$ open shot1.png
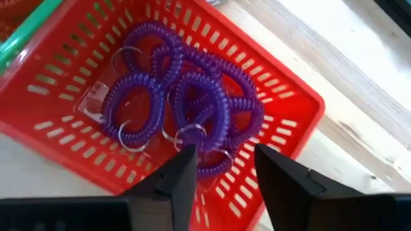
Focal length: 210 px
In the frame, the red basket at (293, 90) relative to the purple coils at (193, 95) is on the right.
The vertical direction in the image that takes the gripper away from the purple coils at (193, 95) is down.
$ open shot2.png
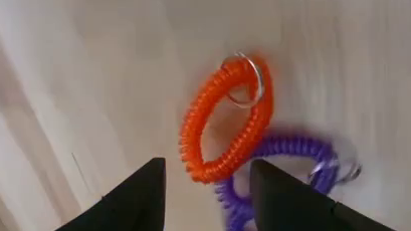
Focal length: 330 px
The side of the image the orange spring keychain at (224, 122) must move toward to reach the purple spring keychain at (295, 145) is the right.
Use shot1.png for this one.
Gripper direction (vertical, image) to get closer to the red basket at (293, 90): up.
